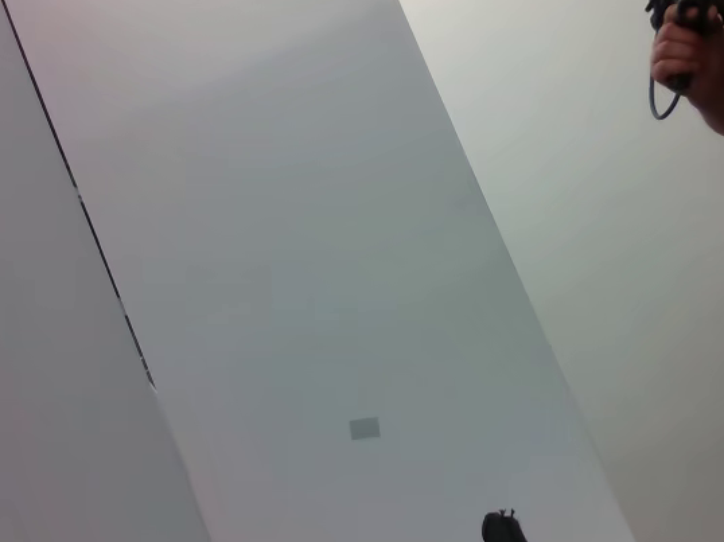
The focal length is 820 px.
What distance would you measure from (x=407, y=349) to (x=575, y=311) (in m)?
1.147

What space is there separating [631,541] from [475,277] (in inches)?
11.60

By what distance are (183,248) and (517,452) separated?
16.49 inches

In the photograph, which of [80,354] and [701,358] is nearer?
[80,354]

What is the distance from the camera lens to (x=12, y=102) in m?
0.902

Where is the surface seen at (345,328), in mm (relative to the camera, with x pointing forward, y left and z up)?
(862, 18, -61)

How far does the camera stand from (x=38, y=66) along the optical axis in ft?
3.154

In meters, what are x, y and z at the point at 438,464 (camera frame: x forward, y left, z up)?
(0.835, -0.077, -0.198)

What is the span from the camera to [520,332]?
32.44 inches

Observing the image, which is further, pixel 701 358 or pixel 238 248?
pixel 701 358

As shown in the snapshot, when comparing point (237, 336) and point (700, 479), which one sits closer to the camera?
point (237, 336)

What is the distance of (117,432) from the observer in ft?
2.670

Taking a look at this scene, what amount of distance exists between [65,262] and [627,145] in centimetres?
139.9

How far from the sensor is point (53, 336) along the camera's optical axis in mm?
782

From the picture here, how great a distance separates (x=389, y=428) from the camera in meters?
0.847

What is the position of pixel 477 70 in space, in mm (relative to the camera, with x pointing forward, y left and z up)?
(1964, -272, 476)

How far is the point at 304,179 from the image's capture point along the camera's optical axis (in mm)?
881

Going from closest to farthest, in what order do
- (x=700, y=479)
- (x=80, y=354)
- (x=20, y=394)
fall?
(x=20, y=394), (x=80, y=354), (x=700, y=479)

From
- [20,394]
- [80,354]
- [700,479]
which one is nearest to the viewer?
[20,394]

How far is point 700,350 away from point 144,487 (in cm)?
140.8

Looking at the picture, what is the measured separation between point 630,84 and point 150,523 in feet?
4.953

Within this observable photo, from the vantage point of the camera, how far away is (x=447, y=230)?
0.844m

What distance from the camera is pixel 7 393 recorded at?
68.5cm
